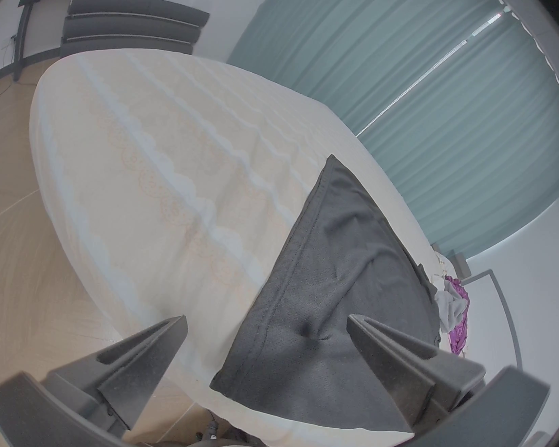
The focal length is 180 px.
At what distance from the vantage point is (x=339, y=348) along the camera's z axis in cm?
12.6

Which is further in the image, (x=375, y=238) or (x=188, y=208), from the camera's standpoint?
(x=375, y=238)

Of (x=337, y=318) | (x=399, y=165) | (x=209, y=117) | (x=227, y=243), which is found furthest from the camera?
(x=399, y=165)

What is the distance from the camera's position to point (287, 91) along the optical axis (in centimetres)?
58.8

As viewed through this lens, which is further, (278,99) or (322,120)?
(322,120)

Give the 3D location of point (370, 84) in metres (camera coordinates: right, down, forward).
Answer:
(0.774, -1.169, 1.162)

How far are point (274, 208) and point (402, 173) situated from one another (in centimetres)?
169.6

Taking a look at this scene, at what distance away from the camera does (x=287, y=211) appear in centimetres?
18.5

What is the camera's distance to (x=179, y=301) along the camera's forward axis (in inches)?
3.50

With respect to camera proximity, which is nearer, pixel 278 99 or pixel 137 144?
pixel 137 144

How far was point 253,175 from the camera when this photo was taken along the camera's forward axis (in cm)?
17.7

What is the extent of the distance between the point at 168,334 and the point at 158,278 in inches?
1.43

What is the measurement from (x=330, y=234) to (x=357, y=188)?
20.4cm

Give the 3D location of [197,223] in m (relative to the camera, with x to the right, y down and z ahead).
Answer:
(-0.058, 0.000, 0.116)

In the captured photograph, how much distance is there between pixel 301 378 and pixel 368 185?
51.1 centimetres

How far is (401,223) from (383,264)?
422 mm

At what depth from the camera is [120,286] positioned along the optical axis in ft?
0.248

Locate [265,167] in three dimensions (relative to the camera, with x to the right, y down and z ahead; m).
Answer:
(-0.015, -0.065, 0.200)

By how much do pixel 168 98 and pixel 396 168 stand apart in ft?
5.692

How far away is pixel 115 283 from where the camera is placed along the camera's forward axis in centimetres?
7.5

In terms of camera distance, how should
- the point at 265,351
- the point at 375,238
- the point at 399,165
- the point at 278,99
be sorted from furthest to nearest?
1. the point at 399,165
2. the point at 278,99
3. the point at 375,238
4. the point at 265,351

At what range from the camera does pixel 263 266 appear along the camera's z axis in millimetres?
135

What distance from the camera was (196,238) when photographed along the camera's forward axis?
11.1 centimetres
